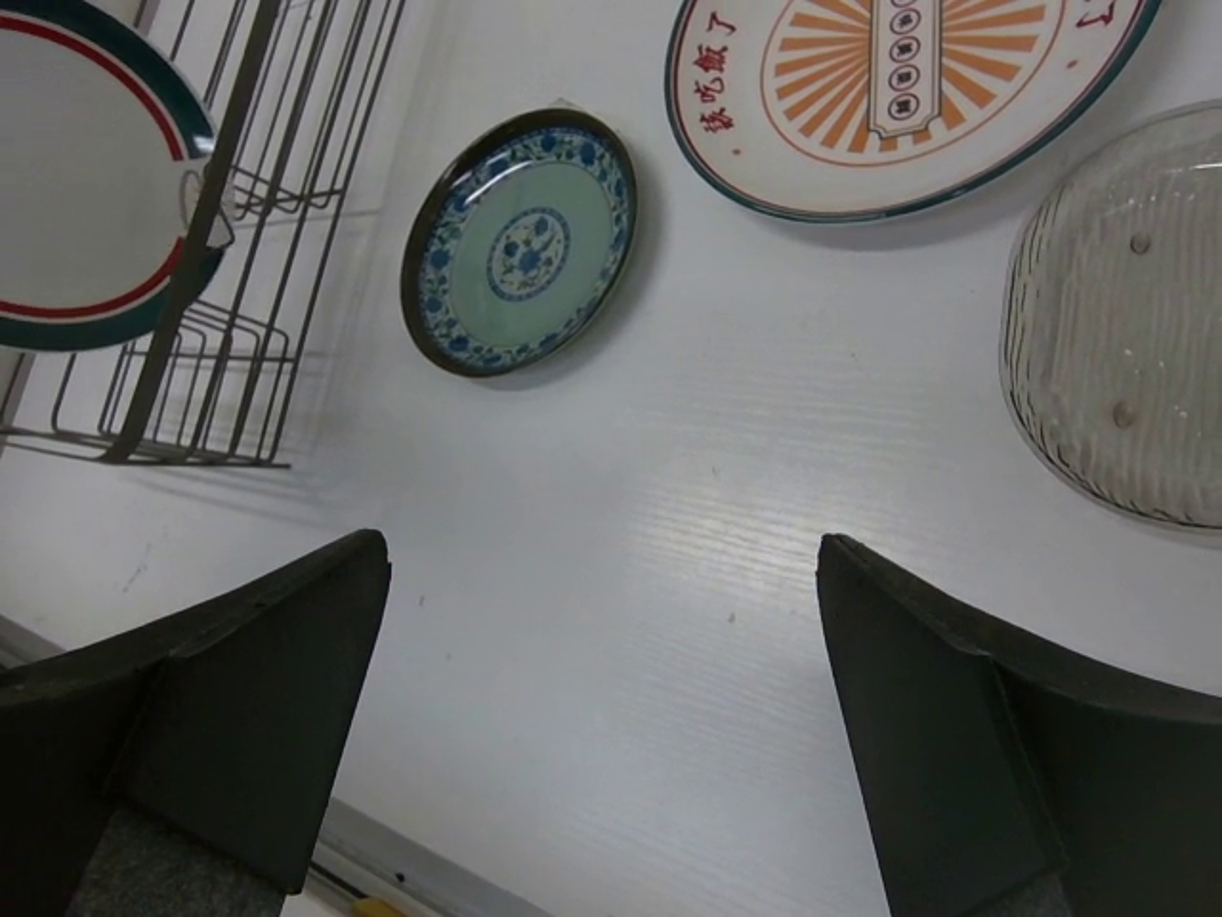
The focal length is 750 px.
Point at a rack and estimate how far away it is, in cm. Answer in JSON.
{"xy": [249, 344], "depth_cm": 51.0}
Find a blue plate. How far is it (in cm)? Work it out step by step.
Position in the image: (520, 243)
Opposite edges: (439, 365), (601, 122)
Size in the image = √((601 - 439)² + (365 - 122)²) = 292 px
Physical size ≈ 15.0 cm
Depth = focal length · physical size / size in the image = 750 · 15.0 / 292 = 38.5 cm
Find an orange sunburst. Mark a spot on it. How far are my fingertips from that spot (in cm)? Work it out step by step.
Where the fingertips would meet: pixel (598, 549), depth ≈ 14.9 cm
Orange sunburst: pixel (871, 81), depth ≈ 32.2 cm
Ahead = object depth - fingertip depth = 32.2 - 14.9 = 17.3 cm
Right of the fingertips ≈ 11.2 cm
Down from the fingertips ≈ -18.0 cm
Distance = √(ahead² + right² + down²) = √(17.3² + 11.2² + (-18.0)²) = 27.4 cm
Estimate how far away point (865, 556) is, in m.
0.126
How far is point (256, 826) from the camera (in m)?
0.098
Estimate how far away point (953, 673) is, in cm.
8.7
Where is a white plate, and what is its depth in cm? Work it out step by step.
Position in the image: (821, 109)
Opposite edges: (669, 110), (1083, 110)
Size in the image = 1083 - 669 = 414 px
Physical size ≈ 17.0 cm
Depth = focal length · physical size / size in the image = 750 · 17.0 / 414 = 30.8 cm
